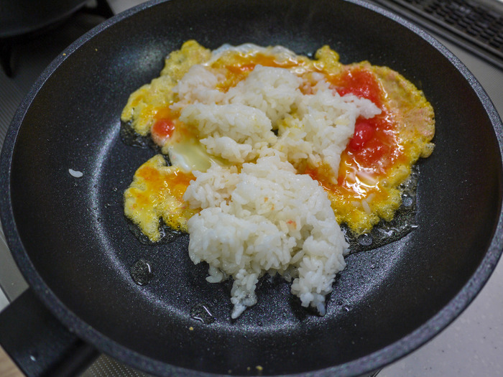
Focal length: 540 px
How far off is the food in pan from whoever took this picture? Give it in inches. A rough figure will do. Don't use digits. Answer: eleven inches
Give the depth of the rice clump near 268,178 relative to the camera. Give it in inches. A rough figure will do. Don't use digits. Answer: eleven inches
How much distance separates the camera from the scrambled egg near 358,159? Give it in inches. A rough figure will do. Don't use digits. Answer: twelve inches
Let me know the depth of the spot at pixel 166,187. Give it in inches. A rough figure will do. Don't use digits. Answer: eleven inches
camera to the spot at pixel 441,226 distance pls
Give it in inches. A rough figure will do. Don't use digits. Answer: eleven inches
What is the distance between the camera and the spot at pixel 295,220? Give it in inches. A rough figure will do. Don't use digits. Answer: ten inches
